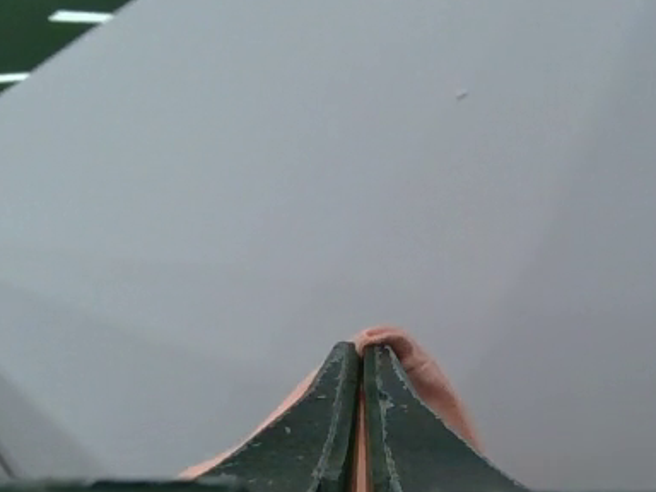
Question: Is the spot at pixel (105,333) located more distant from the camera compared to the spot at pixel (562,412)? Answer in JSON.
Answer: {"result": true}

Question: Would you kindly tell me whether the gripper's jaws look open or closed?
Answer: Almost fully closed.

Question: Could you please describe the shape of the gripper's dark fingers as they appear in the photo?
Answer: They are wedge-shaped, wide at the bottom and tapering towards their tips.

Question: From where this photo was taken, how far away is the spot near (603,159), in meters? Answer in JSON.
Answer: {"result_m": 0.57}

Question: how far away is the spot at pixel (91,82) from the camera in this shot
(Unit: meters) Answer in JSON.
Answer: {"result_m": 0.72}

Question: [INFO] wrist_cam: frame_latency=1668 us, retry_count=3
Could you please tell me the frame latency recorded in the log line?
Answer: 1668 us

Question: Is the spot at pixel (603,284) out past 0.2 m from the camera? Answer in JSON.
Answer: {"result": true}

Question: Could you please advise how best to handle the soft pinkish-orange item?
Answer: Please keep a gentle but steady pinch on it and move slowly so that it doesn't slip or snag.

